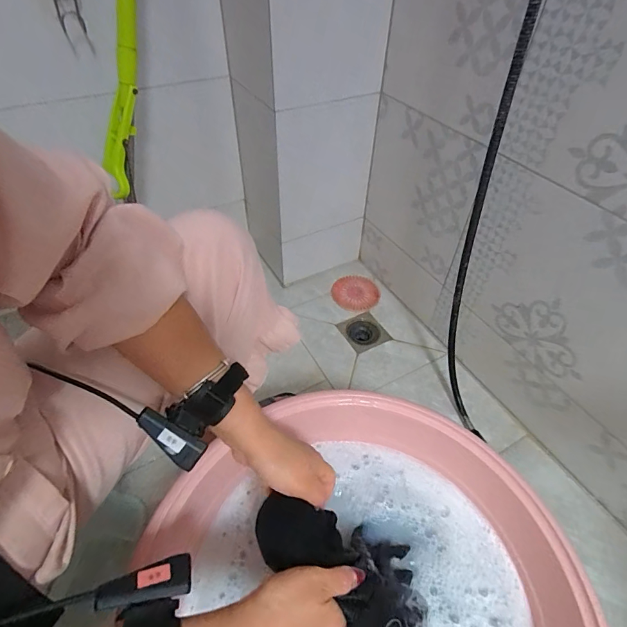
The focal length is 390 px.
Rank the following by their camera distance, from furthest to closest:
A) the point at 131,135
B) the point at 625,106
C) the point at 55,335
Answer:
1. the point at 131,135
2. the point at 625,106
3. the point at 55,335

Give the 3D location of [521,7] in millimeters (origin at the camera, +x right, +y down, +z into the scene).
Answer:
(285, -419, 533)

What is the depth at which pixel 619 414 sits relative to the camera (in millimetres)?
612

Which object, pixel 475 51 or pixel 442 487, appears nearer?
pixel 442 487

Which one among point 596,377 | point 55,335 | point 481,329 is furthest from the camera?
point 481,329

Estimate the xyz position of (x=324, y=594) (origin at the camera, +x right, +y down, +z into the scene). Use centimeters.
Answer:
(0.9, 24.3, 33.6)

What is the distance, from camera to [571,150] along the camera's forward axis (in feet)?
1.772

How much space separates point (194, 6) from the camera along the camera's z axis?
2.690 feet

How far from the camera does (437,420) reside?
1.727ft

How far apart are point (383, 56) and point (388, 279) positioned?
0.519 meters

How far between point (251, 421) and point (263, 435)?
0.018 m

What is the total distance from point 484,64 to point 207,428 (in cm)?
68.0

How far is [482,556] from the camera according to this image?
1.613ft

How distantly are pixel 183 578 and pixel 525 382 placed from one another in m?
0.695

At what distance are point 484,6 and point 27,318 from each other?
731 mm

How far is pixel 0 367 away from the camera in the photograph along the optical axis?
0.899 feet

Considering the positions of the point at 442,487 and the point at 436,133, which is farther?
the point at 436,133

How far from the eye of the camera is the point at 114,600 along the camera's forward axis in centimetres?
30.1

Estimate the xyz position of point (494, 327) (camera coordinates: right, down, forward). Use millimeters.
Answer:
(365, 29, 787)

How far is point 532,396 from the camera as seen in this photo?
761mm

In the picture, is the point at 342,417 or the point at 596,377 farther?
the point at 596,377

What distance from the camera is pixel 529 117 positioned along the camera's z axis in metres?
0.581

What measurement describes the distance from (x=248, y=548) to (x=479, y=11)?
84.5 cm
